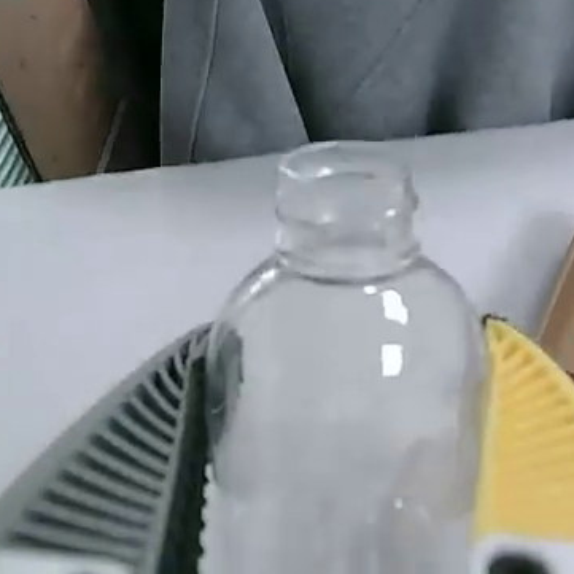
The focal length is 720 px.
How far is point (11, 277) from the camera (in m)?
0.460
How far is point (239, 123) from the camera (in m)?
0.522
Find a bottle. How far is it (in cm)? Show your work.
Pixel: (347, 360)
Opposite edges: (207, 358), (484, 358)
Apparent size = 484 − 207 = 277 px
True size ≈ 5.1 cm
Depth = focal length × true size ÷ apparent size = 720 × 5.1 ÷ 277 = 13.3 cm
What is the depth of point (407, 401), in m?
0.123
